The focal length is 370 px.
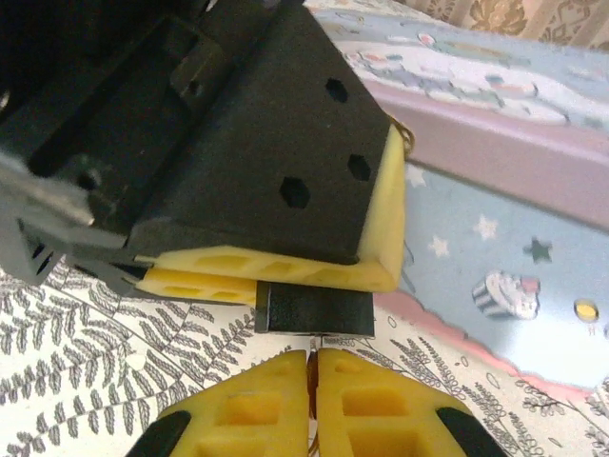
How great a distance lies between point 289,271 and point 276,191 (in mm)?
18

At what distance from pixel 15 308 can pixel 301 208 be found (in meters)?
0.137

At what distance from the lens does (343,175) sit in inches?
2.77

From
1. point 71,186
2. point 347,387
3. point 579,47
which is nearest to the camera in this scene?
point 71,186

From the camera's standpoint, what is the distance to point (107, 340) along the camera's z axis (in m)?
0.138

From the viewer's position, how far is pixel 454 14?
0.474 meters

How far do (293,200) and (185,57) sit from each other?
0.032 m

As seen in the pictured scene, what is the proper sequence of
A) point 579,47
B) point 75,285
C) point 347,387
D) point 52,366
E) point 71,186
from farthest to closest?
point 579,47 > point 75,285 > point 52,366 > point 347,387 > point 71,186

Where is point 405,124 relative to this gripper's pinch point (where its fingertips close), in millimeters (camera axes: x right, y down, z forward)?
(34, -73, 41)

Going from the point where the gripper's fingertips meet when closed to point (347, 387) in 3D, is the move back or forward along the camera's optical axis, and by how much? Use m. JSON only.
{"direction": "back", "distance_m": 0.022}

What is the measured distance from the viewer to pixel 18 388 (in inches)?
4.81

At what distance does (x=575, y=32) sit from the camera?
0.419 metres

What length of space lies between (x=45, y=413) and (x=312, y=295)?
4.01 inches

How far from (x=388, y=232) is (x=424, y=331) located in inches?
4.23

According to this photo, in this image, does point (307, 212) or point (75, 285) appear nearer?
point (307, 212)

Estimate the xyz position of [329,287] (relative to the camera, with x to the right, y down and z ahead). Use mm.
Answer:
(5, 13, 85)

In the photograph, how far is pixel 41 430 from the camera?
116 millimetres

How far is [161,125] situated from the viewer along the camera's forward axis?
61 mm

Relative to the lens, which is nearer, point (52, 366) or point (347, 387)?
point (347, 387)

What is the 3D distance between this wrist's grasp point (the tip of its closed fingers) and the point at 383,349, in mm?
73

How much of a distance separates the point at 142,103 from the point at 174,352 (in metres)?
0.107

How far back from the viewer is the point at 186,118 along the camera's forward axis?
6.4 centimetres

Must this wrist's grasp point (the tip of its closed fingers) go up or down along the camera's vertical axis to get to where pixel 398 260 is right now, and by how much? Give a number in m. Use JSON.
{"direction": "up", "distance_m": 0.028}

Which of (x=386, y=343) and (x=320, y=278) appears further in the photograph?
(x=386, y=343)

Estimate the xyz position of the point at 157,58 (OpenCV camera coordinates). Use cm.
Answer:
(-2.6, -2.9, 6.3)

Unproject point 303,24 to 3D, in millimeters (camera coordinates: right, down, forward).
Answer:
(-1, -42, 76)

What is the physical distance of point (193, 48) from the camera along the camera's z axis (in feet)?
0.217
